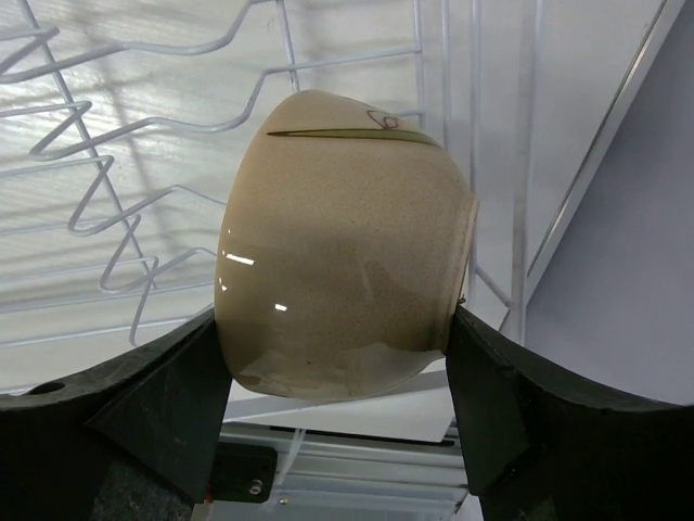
[request] How far away from the viewer does the point at <217, 471> sit?
[reply] roughly 37.2cm
[request] How far from the camera would you say the point at <272, 331> is?
[reply] roughly 11.2cm
[request] Which object, the point at <152, 415> or the point at <179, 55>, has more distance to the camera?
[reply] the point at <179, 55>
[request] What's the as-the-crow-flies distance from the point at <163, 51> to the point at <274, 495>?
[reply] roughly 37.7cm
[request] What is the distance between the camera and the point at <433, 281>?
[reply] roughly 11.6cm
[request] How far does the point at <274, 495> lie from the point of view of this shot?
[reply] roughly 39.9cm
